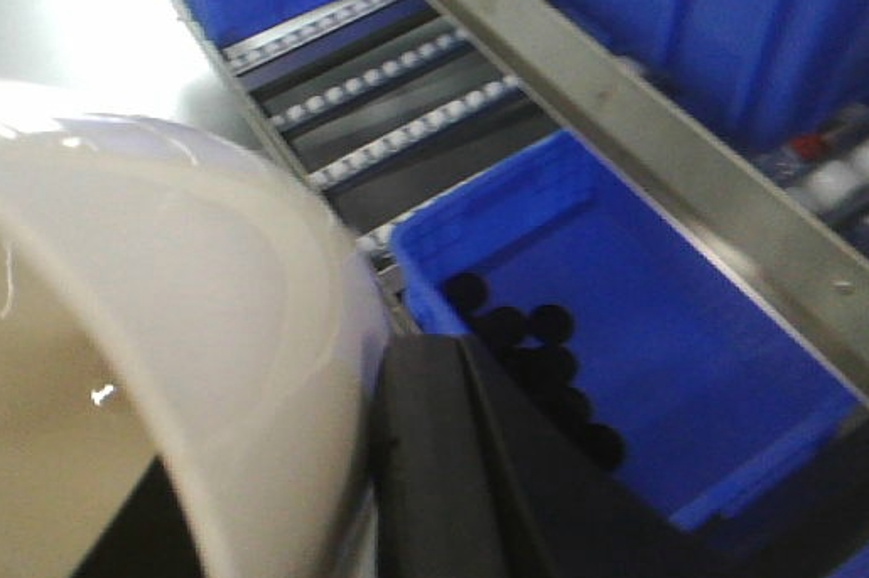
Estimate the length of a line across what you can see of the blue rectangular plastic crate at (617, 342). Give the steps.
True size ≈ 46.6 cm
Opposite edges: (453, 191), (772, 485)
Apparent size = √((772 − 453)² + (485 − 191)²) = 434 px
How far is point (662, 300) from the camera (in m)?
1.084
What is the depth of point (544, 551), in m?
0.070
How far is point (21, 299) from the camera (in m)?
0.173
